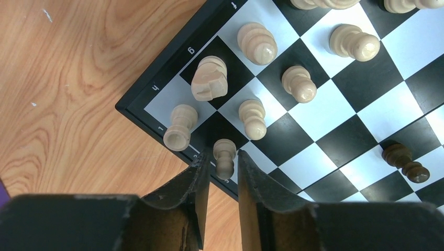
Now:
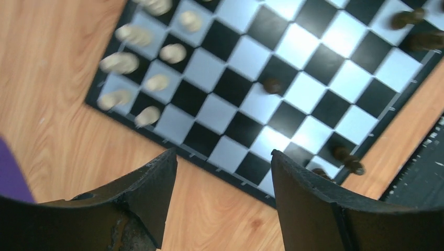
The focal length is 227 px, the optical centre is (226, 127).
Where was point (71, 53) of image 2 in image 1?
[107, 13]
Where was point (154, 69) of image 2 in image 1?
[249, 89]
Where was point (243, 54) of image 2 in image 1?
[386, 106]
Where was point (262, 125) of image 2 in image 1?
[356, 192]
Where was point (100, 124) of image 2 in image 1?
[130, 131]
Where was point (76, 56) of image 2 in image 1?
[115, 21]
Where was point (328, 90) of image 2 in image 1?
out of view
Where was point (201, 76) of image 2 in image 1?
[314, 118]
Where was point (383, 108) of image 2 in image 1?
out of view
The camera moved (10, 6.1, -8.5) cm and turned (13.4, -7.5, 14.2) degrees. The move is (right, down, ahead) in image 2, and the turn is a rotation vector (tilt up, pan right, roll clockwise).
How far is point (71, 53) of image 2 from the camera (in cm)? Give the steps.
In image 1: (107, 13)
Lens distortion: small
With the camera's turn undone = (107, 13) rotated by (-13.4, 7.5, -14.2) degrees = (134, 102)
Disparity in x = 134 − 71 = 63 px
Pixels from centre = 134 − 226 = -92 px
Depth = (focal length × move right − pixels from centre × move ahead) ÷ disparity = (227 × 10 − (-92) × (-8.5)) ÷ 63 = (2270 − 782) ÷ 63 = 1488 ÷ 63 = 23.6 cm
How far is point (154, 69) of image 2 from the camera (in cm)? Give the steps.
In image 1: (249, 89)
Lens distortion: small
With the camera's turn undone = (249, 89) rotated by (-13.4, 7.5, -14.2) degrees = (275, 134)
Disparity in x = 275 − 154 = 121 px
Pixels from centre = 275 − 226 = 49 px
Depth = (focal length × move right − pixels from centre × move ahead) ÷ disparity = (227 × 10 − 49 × (-8.5)) ÷ 121 = (2270 − (-416.5)) ÷ 121 = 2686.5 ÷ 121 = 22.2 cm
